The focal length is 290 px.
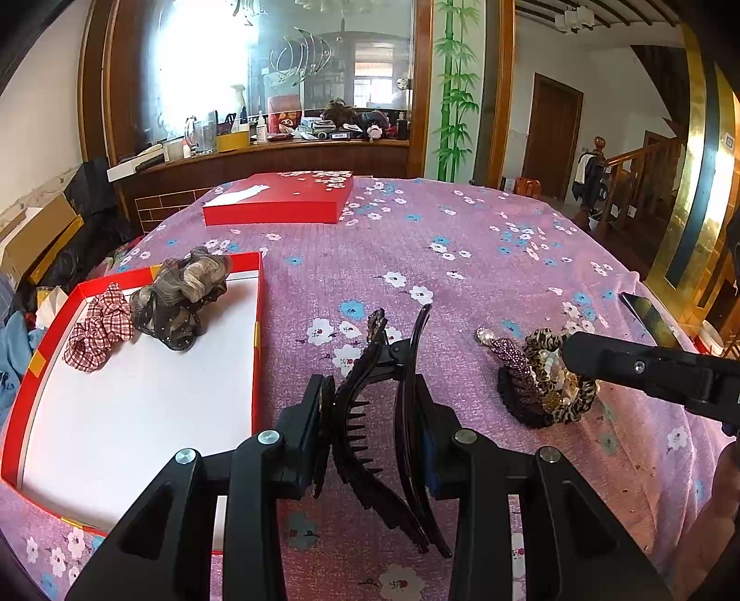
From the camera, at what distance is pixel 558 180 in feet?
11.78

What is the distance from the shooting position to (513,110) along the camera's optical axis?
3.06 m

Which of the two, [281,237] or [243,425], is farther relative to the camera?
[281,237]

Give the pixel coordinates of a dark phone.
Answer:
(648, 318)

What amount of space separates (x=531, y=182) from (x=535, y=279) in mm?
4235

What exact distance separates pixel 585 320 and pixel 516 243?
0.18 m

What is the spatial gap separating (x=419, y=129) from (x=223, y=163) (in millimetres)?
608

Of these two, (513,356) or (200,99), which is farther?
(200,99)

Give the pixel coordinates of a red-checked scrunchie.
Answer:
(96, 328)

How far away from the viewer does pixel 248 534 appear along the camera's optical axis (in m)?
0.04

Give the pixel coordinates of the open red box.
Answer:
[253, 322]

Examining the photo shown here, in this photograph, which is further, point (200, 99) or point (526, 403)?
point (200, 99)

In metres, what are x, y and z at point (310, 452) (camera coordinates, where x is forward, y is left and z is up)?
(0.078, 0.018, -0.044)

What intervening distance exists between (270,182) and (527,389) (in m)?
0.55

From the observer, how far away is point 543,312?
263 millimetres

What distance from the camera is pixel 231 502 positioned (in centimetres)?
5.1

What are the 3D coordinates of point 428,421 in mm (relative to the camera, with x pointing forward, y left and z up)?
(86, -20, -36)

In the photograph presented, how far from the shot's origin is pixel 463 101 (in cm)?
73.2

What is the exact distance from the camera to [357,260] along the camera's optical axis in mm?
328

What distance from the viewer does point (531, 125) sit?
3.16m
